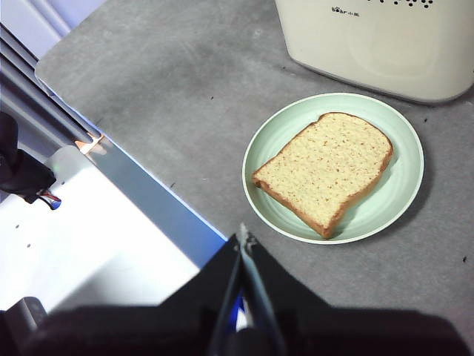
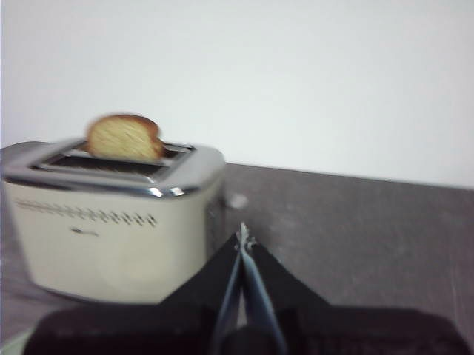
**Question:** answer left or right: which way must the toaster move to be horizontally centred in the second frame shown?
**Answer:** Right.

